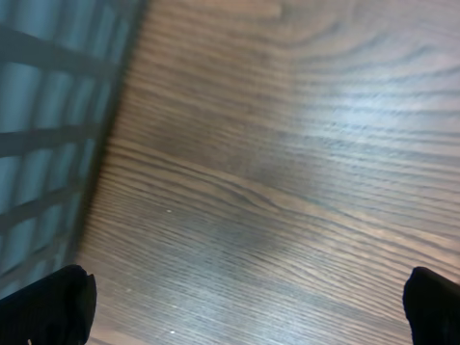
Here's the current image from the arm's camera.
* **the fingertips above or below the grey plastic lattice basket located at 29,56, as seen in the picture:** below
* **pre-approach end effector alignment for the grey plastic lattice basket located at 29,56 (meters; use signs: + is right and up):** [-0.075, 0.061]
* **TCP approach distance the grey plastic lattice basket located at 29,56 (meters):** 0.049
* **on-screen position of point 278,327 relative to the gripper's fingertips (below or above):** below
